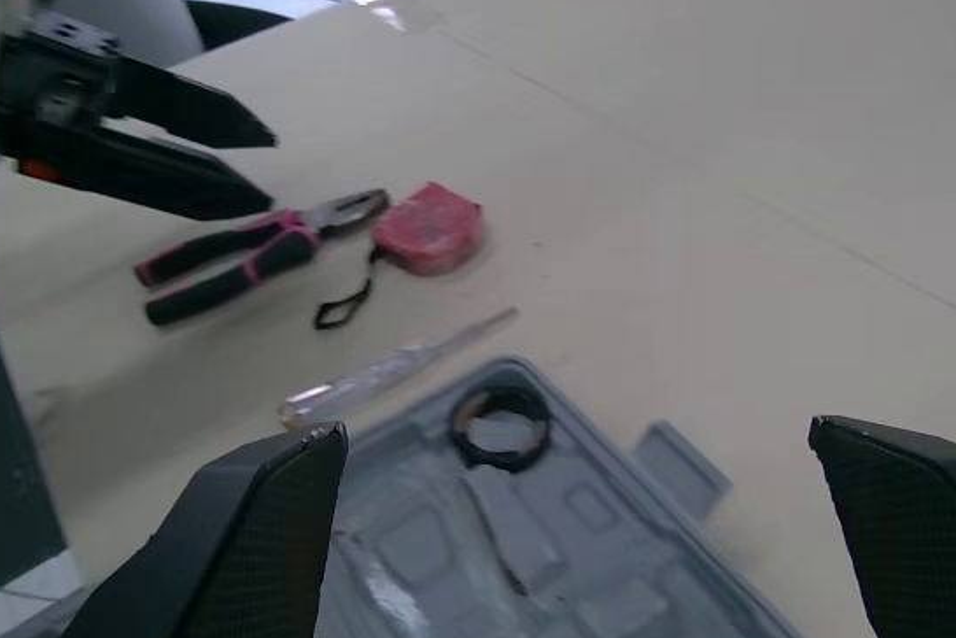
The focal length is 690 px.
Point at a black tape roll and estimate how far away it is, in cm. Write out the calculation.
Position in the image: (519, 400)
Endpoints: (450, 429), (550, 429)
Apparent span = 550 − 450 = 100 px
True span ≈ 4.4 cm
Depth = focal length × true span / apparent span = 690 × 4.4 / 100 = 30.4 cm
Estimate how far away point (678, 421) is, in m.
0.311
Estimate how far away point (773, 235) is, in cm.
38.7
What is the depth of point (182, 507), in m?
0.069
